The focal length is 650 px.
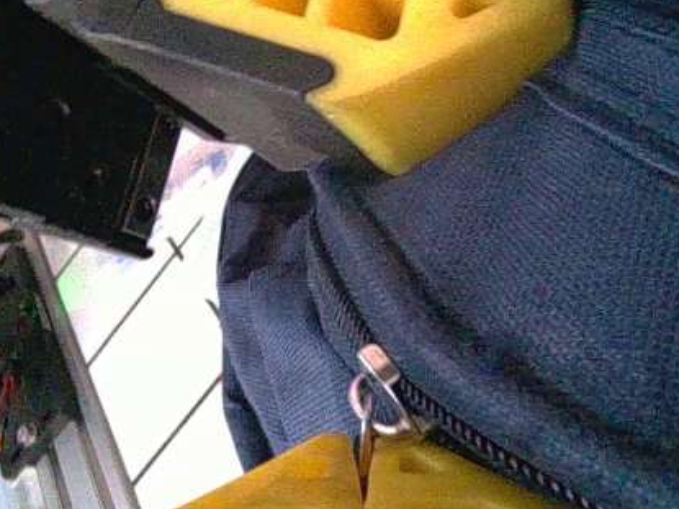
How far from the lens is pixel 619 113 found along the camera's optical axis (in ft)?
0.271

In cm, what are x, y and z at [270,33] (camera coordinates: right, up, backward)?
(-0.9, 3.0, -8.6)

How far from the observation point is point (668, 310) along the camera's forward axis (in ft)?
0.244

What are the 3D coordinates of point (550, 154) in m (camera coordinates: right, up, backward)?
(0.030, 0.014, -0.090)

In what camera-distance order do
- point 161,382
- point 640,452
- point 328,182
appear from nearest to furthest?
point 640,452
point 328,182
point 161,382

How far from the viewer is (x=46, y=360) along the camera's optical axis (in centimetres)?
43.6

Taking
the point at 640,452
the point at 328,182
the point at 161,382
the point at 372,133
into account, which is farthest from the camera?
the point at 161,382

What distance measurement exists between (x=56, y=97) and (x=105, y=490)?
1.039 feet

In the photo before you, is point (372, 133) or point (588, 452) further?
point (372, 133)

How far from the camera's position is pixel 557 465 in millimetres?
73

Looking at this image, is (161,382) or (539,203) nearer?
(539,203)

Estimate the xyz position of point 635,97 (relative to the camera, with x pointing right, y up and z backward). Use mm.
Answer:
(38, 20, -81)

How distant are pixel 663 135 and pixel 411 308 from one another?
0.040 m

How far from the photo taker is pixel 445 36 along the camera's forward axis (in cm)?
8.5

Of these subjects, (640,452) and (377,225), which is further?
(377,225)

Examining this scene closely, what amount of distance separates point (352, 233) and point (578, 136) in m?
0.038

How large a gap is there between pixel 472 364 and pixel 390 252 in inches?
0.96

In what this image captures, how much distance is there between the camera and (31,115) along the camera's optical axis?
0.104 meters

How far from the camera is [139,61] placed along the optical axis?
0.304ft

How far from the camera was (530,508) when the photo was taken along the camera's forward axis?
0.225 ft

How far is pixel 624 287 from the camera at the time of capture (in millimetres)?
78

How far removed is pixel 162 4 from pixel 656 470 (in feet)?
0.274

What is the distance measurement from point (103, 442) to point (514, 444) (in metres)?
0.359
